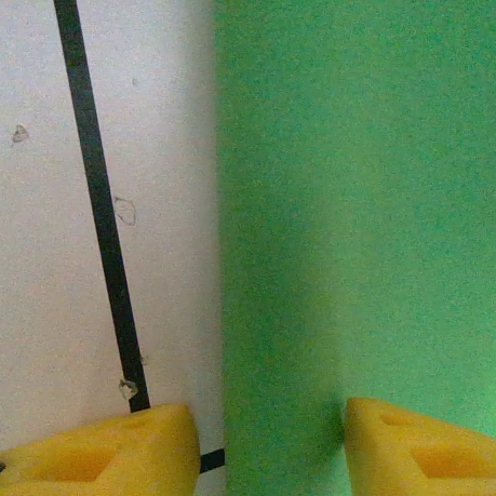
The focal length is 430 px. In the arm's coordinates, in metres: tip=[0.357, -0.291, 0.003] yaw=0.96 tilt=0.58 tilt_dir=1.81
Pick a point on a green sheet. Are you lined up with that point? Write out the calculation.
Green sheet: pixel (363, 108)
Where the gripper would land: (261, 417)
Offset right in the image ≈ 0.024 m
Offset up in the image ≈ 0.070 m
Image right, in the arm's axes = (cos(yaw), sin(yaw)) = (cos(0.96), sin(0.96)) = (0.574, 0.819)
Image up, in the arm's axes = (-sin(yaw), cos(yaw)) = (-0.819, 0.574)
Move = offset right × image right + offset up × image up = 0.024 × (0.574, 0.819) + 0.070 × (-0.819, 0.574) = (-0.044, 0.060) m
Target = tip + move = (0.357, -0.291) + (-0.044, 0.060) = (0.313, -0.231) m
Distance to move = √((-0.044)² + 0.060²) = 0.074 m
Lined up (within 0.02 m)? 0.074 ≥ 0.02, so no
